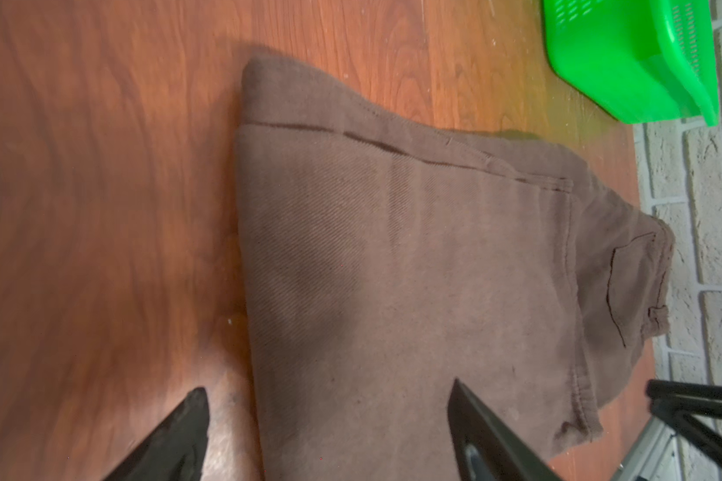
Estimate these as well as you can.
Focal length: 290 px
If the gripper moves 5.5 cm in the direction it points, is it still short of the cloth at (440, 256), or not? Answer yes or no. yes
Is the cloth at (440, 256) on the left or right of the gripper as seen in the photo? Right, no doubt.
